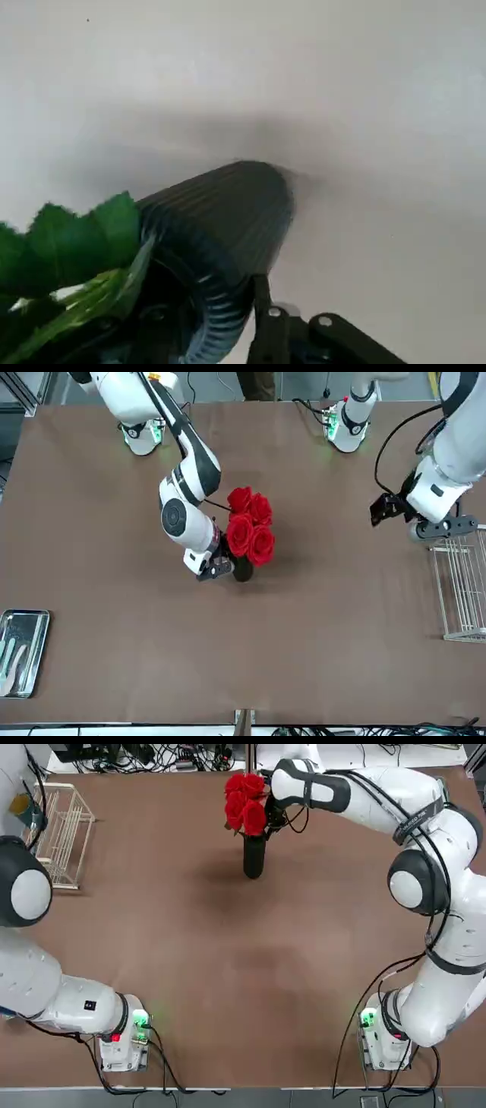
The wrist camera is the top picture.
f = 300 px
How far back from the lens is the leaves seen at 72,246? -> 11.5 centimetres.
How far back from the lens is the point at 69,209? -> 43.0 centimetres.
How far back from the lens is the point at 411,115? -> 25.4 centimetres.
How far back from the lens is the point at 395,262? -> 28.5 centimetres.
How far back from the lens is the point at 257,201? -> 20.0 centimetres.
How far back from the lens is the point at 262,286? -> 13.5 centimetres.
